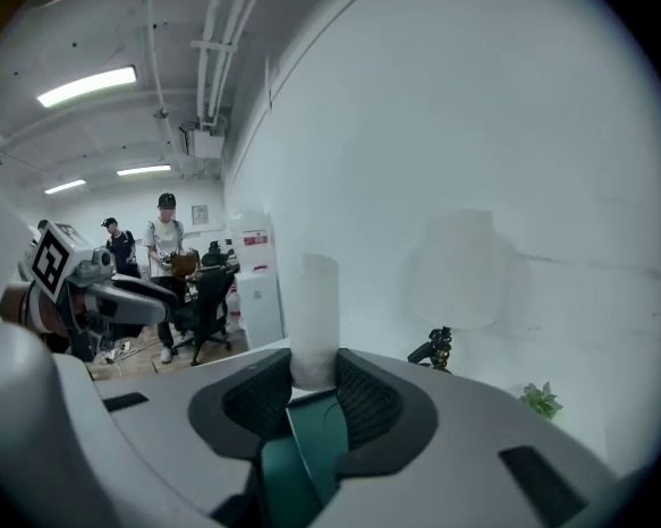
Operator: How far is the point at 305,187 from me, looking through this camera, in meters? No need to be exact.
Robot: 0.8
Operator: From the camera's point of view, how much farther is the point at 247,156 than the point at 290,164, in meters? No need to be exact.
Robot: 0.8
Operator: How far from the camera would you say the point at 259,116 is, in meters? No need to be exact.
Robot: 1.3
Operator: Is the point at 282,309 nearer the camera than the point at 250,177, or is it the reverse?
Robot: point at 282,309
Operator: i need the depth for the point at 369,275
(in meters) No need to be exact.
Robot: 0.6
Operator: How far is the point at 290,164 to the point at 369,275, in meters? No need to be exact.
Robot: 0.8
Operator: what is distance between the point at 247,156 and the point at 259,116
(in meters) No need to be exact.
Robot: 0.6
